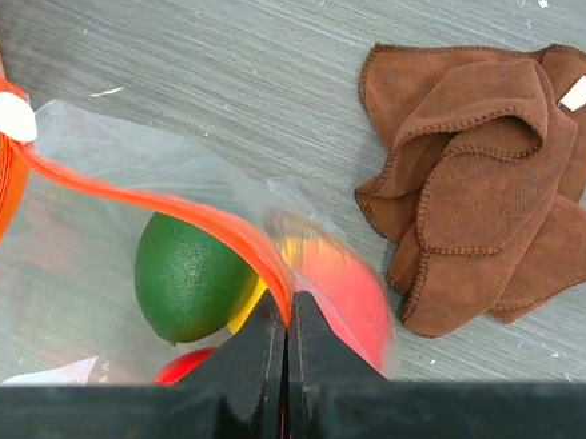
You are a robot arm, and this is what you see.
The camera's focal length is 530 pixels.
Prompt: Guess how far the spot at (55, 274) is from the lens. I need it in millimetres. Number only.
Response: 362

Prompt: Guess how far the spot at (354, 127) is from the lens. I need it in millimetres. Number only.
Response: 400

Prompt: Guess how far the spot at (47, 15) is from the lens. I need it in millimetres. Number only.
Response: 417

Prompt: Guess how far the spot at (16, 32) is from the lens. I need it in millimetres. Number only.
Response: 412

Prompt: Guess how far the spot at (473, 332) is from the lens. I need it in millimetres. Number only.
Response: 363

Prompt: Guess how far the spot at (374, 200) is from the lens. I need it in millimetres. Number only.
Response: 373

